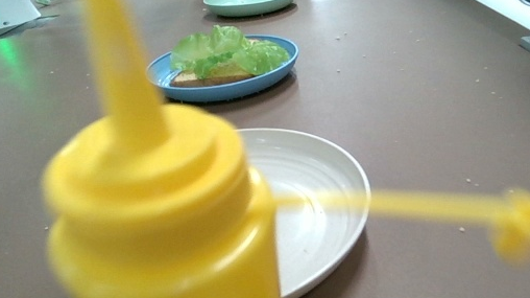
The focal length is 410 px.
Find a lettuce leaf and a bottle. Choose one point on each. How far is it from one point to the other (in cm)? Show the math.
Lettuce leaf: at (212, 54), depth ≈ 49.0 cm
Bottle: at (163, 243), depth ≈ 7.3 cm
Offset across the image ≈ 20.2 cm
Depth offset = 49.0 − 7.3 = 41.7 cm
Distance = √(offset across the image² + depth offset²) = √(20.2² + 41.7²) = 46.3 cm
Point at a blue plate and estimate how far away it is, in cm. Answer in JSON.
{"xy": [161, 75], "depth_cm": 51.4}
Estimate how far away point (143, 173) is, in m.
0.070
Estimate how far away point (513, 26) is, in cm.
59.3
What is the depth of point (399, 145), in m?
0.357
